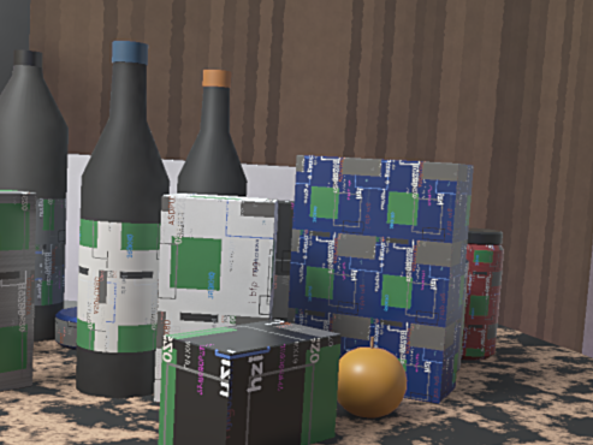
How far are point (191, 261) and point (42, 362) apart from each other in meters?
0.229

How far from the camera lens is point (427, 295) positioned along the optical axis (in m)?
0.757

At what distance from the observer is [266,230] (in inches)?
27.58

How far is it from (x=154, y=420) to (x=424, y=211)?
0.295 meters

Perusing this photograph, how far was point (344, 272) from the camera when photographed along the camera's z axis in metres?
0.787

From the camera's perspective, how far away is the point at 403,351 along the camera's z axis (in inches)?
30.21

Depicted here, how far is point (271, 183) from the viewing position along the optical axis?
1.522m

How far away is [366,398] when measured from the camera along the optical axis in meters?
0.678

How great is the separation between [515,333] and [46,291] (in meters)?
0.606

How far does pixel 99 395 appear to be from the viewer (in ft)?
2.355

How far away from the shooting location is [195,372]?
1.885 feet

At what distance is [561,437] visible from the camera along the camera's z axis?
2.227ft

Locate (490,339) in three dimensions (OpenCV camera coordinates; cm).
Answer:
(21.8, 13.2, 94.7)

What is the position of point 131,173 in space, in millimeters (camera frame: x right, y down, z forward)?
(-137, -40, 708)

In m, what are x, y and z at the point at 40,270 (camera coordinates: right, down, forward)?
(-0.275, 0.051, 0.911)
